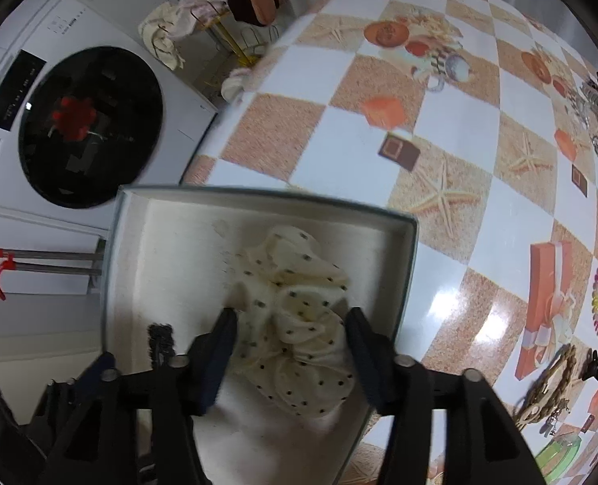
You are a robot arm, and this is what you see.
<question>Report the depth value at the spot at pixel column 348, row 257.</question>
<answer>Approximately 13.8 cm</answer>
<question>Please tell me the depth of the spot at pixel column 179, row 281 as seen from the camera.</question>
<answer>Approximately 16.9 cm</answer>
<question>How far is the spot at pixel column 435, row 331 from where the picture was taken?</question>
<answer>Approximately 12.3 cm</answer>
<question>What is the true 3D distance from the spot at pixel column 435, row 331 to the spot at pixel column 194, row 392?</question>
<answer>Approximately 13.0 cm</answer>
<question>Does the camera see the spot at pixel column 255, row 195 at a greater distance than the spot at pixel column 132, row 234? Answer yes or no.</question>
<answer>No</answer>
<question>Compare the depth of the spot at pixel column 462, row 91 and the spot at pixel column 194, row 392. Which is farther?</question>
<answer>The spot at pixel column 462, row 91</answer>
